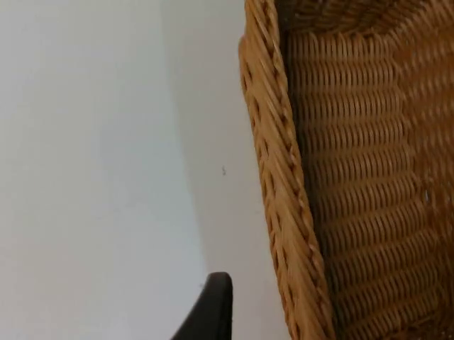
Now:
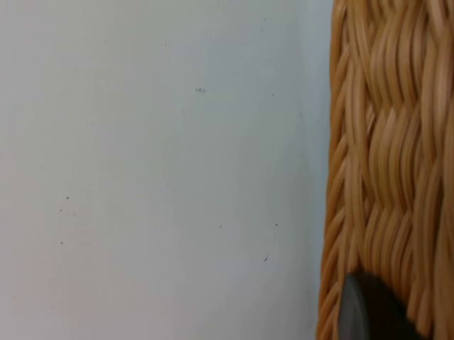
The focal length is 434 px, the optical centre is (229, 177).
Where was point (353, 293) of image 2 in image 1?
on the gripper
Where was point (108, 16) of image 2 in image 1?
[118, 240]
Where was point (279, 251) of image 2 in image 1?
out of view
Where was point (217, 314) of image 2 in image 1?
out of view
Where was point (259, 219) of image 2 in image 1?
out of view
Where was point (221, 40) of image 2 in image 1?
[226, 228]
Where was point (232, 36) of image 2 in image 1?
[236, 221]
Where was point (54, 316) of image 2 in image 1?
out of view
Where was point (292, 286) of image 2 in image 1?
out of view
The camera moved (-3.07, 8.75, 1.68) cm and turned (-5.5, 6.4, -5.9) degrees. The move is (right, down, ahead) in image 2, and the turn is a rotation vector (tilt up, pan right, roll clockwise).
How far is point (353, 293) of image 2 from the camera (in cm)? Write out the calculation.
Same point in image 1: it moves with the camera, so can't triangulate
Estimated depth ~ 10.5 cm
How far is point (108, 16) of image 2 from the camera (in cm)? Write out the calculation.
Same point in image 1: (118, 240)
Lens distortion: small
With the camera's turn undone = (118, 240) rotated by (5.5, -6.4, 5.9) degrees = (62, 185)
Parallax in y = 185 - 16 = 169 px
Pixels from centre = 185 - 177 = 8 px
Depth = (focal length * move down - pixels from centre * move ahead) / parallax = (434 * 8.75 - 8 * 1.68) / 169 = (3797.5 - 13.44) / 169 = 3784.06 / 169 = 22.4 cm
